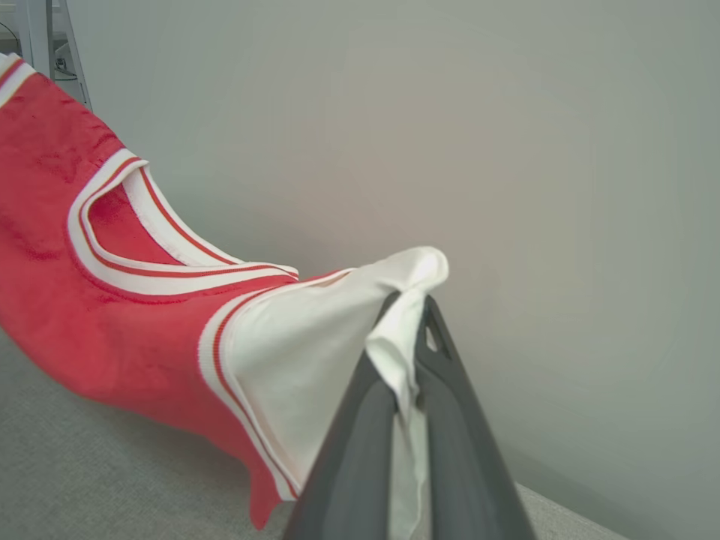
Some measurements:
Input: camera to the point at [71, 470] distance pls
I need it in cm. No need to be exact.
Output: 26
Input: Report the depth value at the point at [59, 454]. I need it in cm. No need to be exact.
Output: 27
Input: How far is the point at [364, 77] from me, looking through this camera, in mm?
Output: 336
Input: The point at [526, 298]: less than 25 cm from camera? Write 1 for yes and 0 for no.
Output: 0
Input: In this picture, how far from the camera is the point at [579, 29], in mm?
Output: 234
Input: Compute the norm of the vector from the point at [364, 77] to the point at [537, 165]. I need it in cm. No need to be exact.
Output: 17
